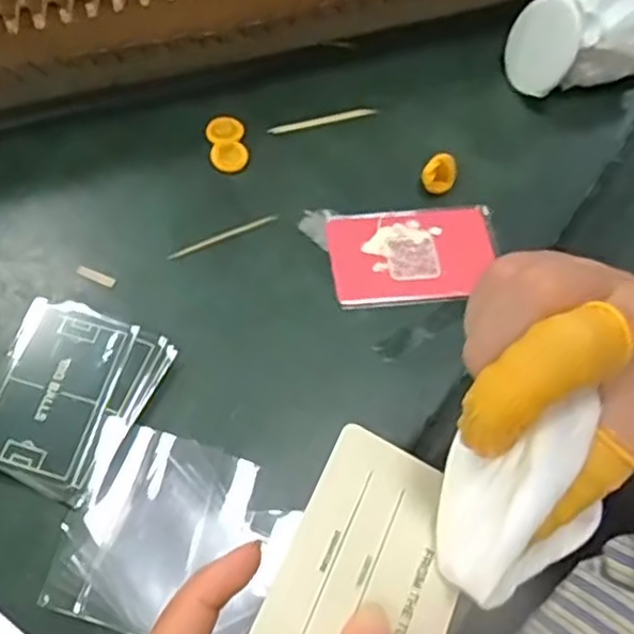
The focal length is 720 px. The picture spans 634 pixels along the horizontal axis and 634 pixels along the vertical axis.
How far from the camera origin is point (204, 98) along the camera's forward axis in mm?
434

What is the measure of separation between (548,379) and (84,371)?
224 mm

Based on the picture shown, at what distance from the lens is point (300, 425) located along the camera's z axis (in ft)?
1.153

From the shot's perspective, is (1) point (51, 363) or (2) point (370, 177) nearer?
(1) point (51, 363)

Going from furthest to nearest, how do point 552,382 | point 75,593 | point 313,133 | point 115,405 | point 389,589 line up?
point 313,133 → point 115,405 → point 75,593 → point 389,589 → point 552,382

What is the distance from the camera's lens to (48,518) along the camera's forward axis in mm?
311

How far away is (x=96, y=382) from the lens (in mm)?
337

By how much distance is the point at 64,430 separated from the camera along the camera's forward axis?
1.064ft

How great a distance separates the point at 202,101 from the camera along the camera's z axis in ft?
1.421

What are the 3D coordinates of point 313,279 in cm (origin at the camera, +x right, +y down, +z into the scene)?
(-0.4, -1.9, 39.0)

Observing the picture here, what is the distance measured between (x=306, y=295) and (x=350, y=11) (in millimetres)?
172

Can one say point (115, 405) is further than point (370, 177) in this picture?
No

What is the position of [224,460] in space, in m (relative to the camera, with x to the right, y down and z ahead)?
(-0.044, 0.067, 0.331)

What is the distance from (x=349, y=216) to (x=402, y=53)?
0.122 metres

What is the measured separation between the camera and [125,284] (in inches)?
14.76

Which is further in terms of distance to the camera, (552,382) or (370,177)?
(370,177)

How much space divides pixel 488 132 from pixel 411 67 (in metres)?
0.062

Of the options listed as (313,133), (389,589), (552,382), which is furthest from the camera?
(313,133)

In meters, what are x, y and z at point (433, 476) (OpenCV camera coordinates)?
(0.038, 0.053, 0.244)

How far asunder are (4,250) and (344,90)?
0.222 metres

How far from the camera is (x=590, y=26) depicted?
443mm

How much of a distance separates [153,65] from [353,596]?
31.8cm

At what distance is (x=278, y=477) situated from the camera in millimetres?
334
